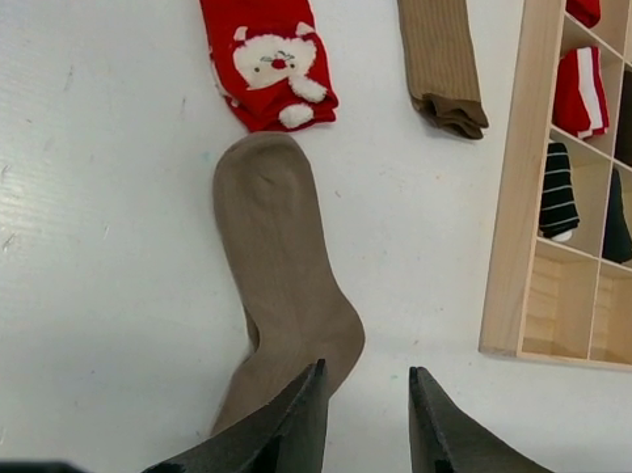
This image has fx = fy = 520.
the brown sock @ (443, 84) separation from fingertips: 37.9 cm
